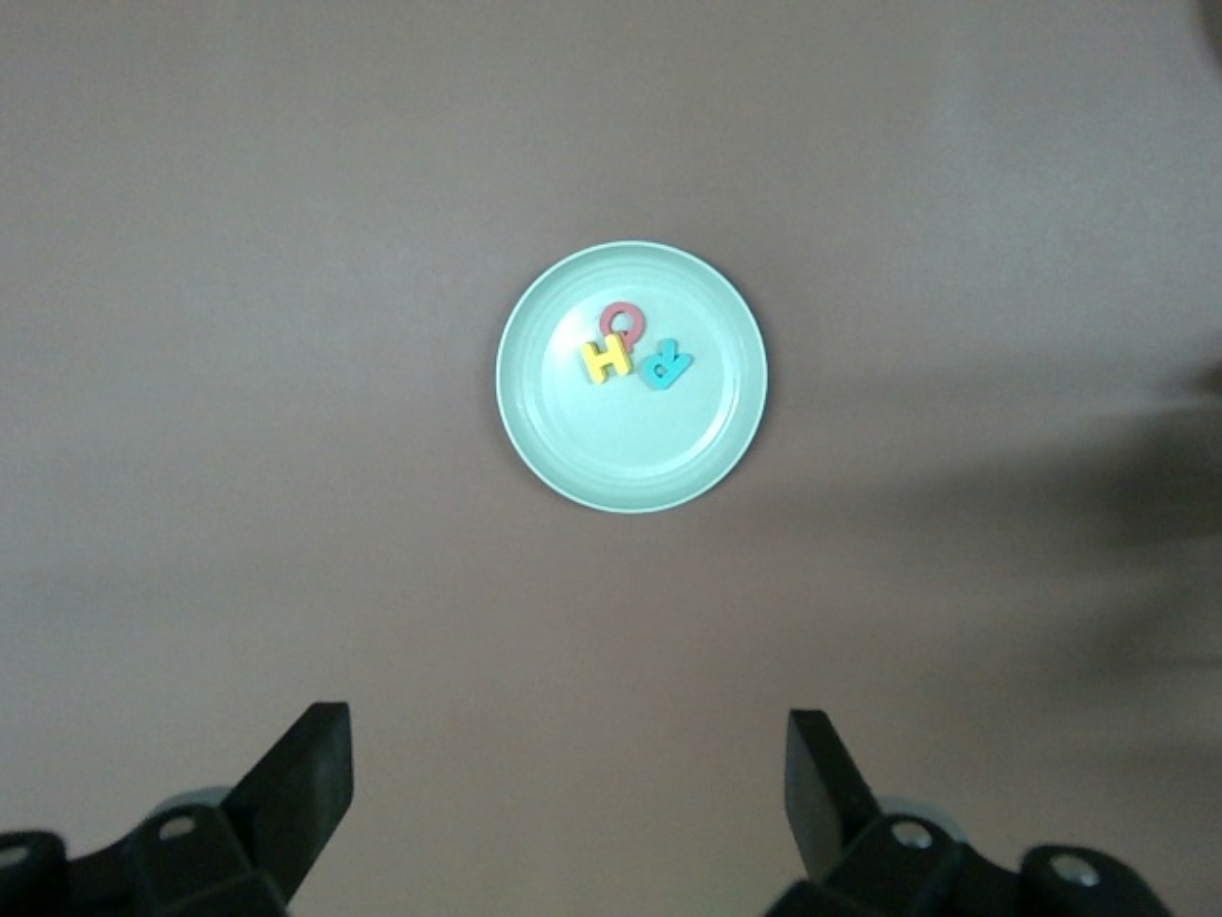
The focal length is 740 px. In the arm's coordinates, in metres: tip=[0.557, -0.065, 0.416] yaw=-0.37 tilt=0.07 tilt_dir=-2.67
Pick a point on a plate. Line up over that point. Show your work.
Plate: at (631, 419)
Where the gripper would land: (630, 470)
Gap right in the picture ≈ 0.001 m
Gap up in the picture ≈ 0.039 m
Picture right, in the arm's axes = (cos(yaw), sin(yaw)) = (cos(-0.37), sin(-0.37)) = (0.932, -0.362)
Picture up, in the arm's axes = (-sin(yaw), cos(yaw)) = (0.362, 0.932)
Move = gap right * picture right + gap up * picture up = 0.001 * (0.932, -0.362) + 0.039 * (0.362, 0.932) = (0.015, 0.036) m
New position = tip + move = (0.557, -0.065) + (0.015, 0.036) = (0.572, -0.029) m
Length of the move = sqrt(0.015^2 + 0.036^2) = 0.039 m
Lined up already (within 0.02 m)? 0.039 >= 0.02, so no
